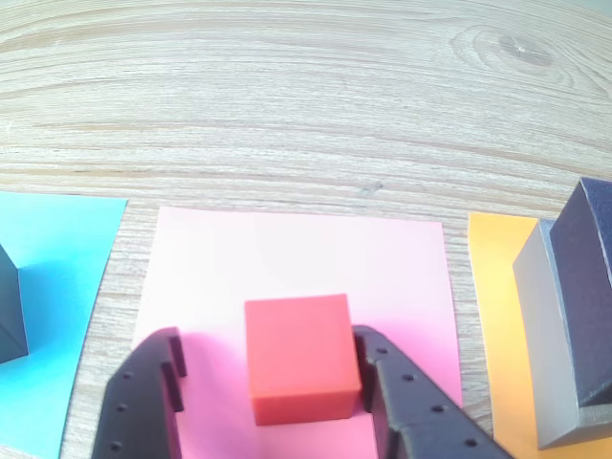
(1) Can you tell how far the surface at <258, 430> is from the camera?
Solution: 12.0 cm
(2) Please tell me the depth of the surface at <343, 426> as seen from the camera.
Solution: 12.1 cm
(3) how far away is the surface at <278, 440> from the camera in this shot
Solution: 11.8 cm
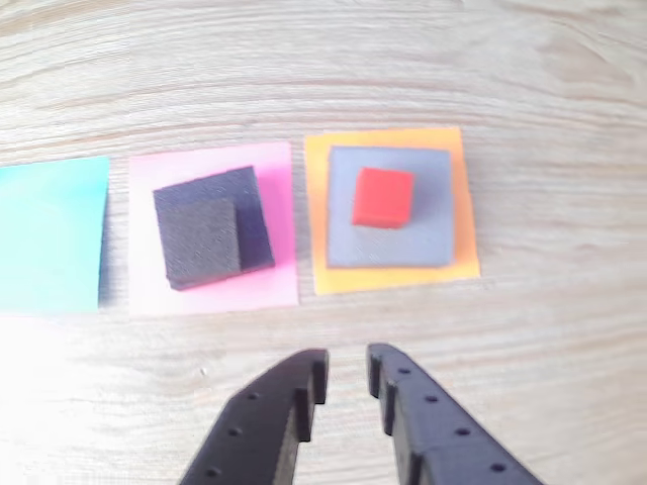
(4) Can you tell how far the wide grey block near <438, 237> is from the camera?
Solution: 29.6 cm
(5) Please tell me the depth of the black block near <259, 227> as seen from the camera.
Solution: 28.4 cm
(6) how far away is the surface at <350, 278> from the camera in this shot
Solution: 30.7 cm
